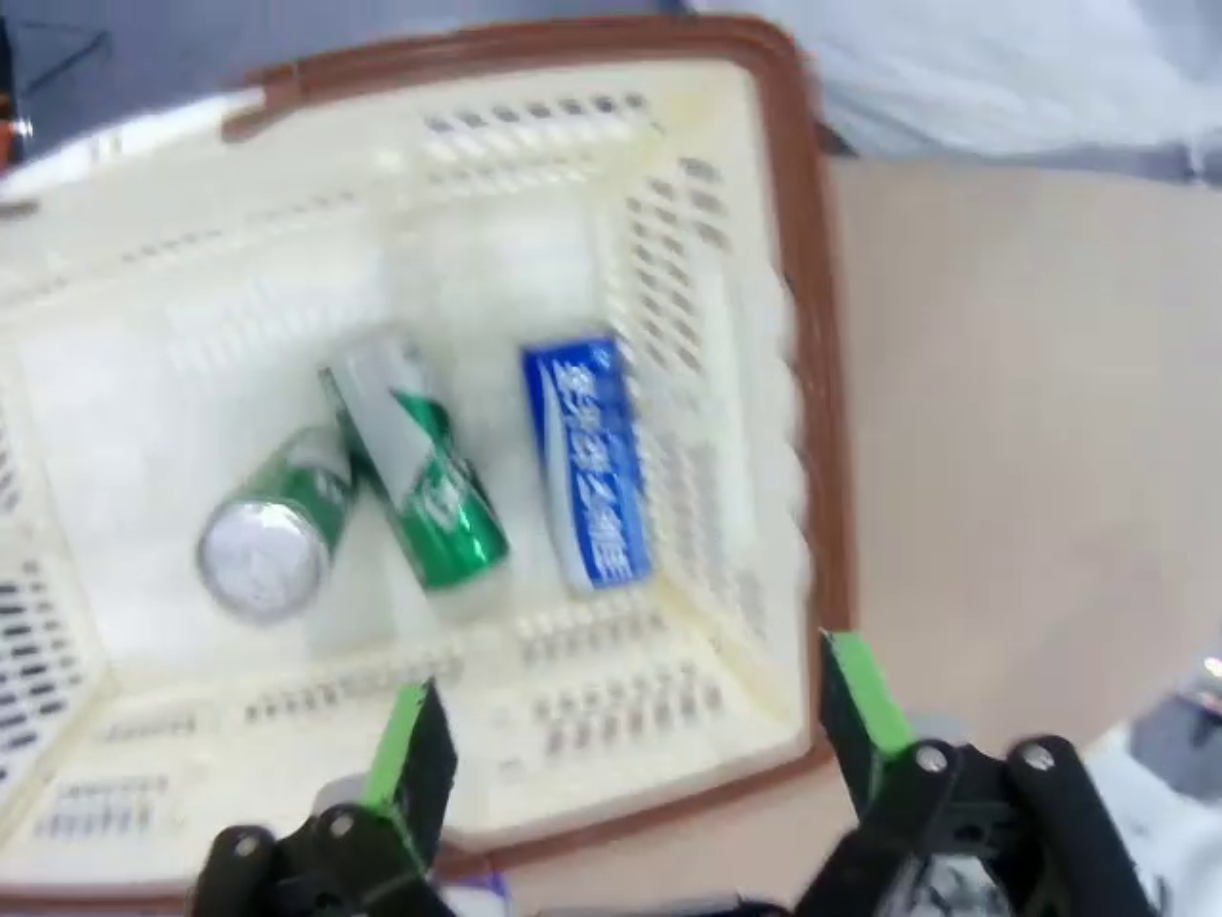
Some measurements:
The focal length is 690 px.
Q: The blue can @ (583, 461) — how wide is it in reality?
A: approximately 4.8 cm
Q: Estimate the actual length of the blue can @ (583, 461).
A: approximately 12.6 cm
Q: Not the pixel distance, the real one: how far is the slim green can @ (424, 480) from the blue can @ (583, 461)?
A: approximately 7.7 cm
